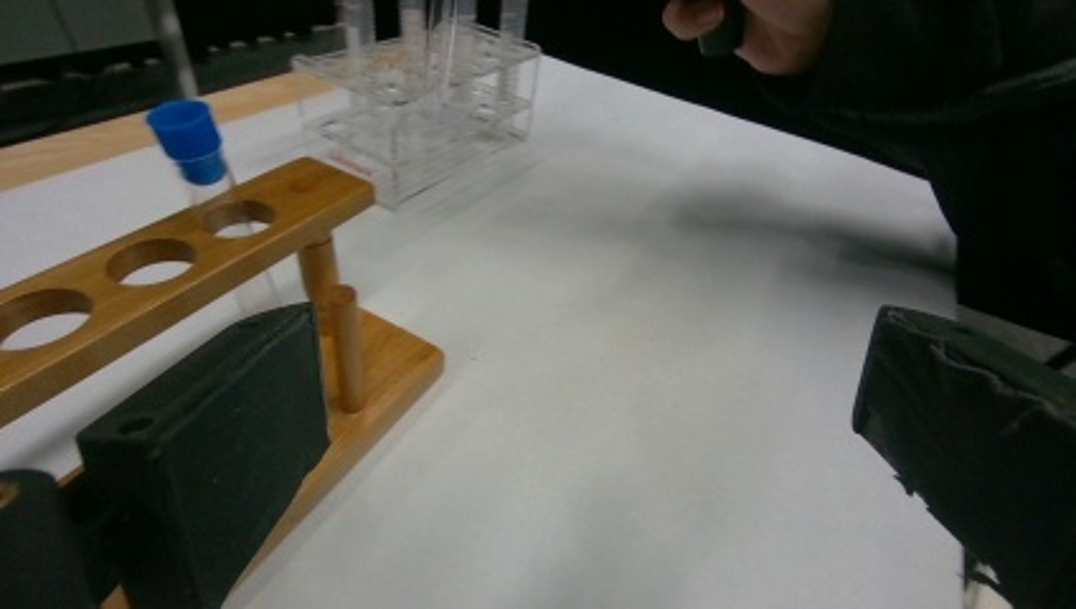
Can you estimate how wide the blue cap at <181, 120> actually is? In inches, please. Answer in JSON.
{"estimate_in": 0.6}

Along the viewing direction, how far away is the blue cap at <181, 120>? In inches, please. Answer in JSON.
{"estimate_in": 6.0}

